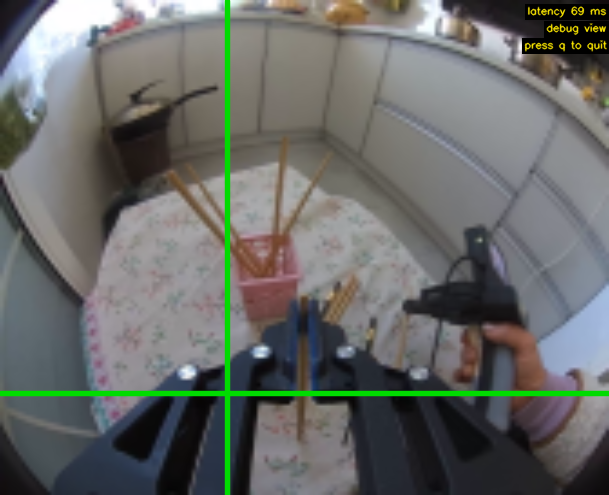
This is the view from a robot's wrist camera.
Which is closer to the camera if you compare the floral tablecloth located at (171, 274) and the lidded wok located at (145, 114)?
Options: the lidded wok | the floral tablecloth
the floral tablecloth
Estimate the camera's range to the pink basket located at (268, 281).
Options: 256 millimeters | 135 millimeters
256 millimeters
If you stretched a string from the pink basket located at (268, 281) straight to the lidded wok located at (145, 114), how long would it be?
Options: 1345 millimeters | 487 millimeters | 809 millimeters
809 millimeters
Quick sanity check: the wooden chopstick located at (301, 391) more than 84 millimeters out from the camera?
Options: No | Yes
Yes
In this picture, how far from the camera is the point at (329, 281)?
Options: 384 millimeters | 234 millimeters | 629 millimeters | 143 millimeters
384 millimeters
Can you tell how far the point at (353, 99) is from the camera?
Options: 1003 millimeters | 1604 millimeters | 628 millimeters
1003 millimeters
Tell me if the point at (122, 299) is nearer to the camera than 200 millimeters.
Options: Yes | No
No
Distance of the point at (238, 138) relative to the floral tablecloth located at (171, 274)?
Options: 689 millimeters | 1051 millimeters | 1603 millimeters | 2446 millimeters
1051 millimeters
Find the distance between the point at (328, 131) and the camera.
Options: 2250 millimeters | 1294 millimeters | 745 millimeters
1294 millimeters
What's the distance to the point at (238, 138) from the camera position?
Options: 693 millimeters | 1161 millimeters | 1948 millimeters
1161 millimeters
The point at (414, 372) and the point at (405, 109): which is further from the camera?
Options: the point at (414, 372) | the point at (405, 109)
the point at (405, 109)
